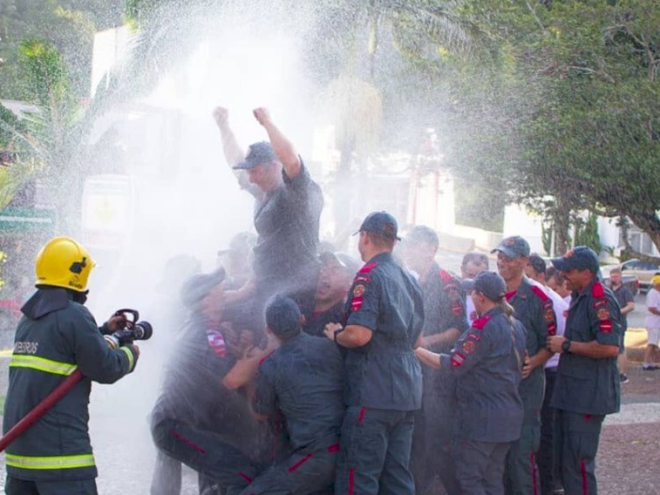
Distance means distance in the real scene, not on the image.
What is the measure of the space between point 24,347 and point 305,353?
133 centimetres

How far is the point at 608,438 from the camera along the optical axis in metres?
10.2

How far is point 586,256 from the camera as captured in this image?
6239mm

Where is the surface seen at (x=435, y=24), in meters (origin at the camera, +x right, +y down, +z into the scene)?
(1.88, -3.98, 17.52)

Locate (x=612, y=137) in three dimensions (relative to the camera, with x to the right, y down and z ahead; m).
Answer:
(4.79, -1.87, 16.57)

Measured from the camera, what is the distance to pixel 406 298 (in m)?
5.11

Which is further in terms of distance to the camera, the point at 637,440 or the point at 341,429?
the point at 637,440

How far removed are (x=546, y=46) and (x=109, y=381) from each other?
1444 centimetres

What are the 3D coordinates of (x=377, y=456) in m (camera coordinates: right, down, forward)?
(0.23, 1.02, 4.81)

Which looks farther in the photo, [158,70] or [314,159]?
[314,159]

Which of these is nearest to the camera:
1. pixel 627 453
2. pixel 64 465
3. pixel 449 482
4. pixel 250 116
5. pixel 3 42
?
pixel 64 465

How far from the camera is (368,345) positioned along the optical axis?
4.98 metres

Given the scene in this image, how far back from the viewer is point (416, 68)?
59.2 ft

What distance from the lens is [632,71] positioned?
1743cm

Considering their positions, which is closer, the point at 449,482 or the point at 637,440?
the point at 449,482

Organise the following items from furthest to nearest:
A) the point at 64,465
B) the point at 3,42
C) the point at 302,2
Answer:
the point at 3,42
the point at 302,2
the point at 64,465

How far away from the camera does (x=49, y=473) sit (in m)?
4.25

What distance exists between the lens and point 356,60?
58.7ft

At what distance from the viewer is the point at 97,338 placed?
4333 mm

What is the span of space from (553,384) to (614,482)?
1495 millimetres

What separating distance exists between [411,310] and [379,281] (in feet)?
0.85

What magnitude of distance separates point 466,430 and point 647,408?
800 centimetres

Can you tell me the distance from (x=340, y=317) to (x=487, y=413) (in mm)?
1010
